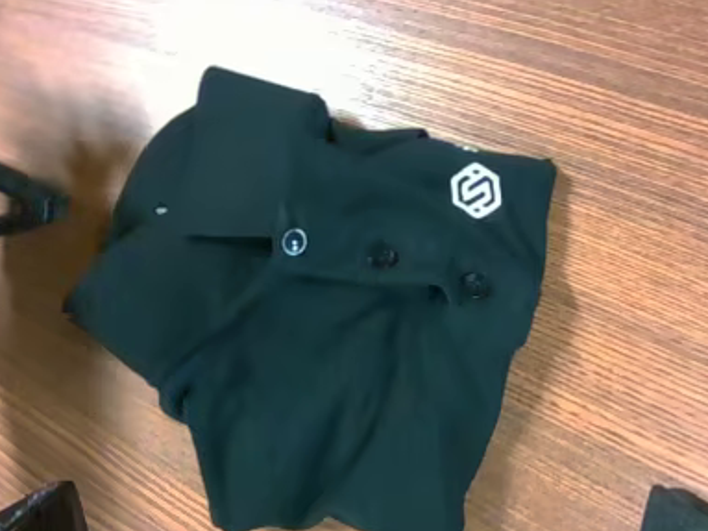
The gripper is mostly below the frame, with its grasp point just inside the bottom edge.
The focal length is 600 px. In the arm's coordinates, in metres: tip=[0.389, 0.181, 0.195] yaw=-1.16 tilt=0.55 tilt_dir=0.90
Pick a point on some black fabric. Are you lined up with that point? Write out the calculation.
Black fabric: at (322, 354)
Where the gripper would land: (491, 391)
Gap right in the picture ~ -0.077 m
Gap up in the picture ~ 0.016 m
Picture right, in the arm's axes = (cos(yaw), sin(yaw)) = (cos(-1.16), sin(-1.16)) = (0.399, -0.917)
Picture up, in the arm's axes = (-sin(yaw), cos(yaw)) = (0.917, 0.399)
Move = gap right * picture right + gap up * picture up = -0.077 * (0.399, -0.917) + 0.016 * (0.917, 0.399) = (-0.016, 0.077) m
New position = tip + move = (0.389, 0.181) + (-0.016, 0.077) = (0.373, 0.258) m
Distance to move = sqrt((-0.016)**2 + 0.077**2) = 0.079 m
Lined up (within 0.02 m)? 0.079 >= 0.02, so no
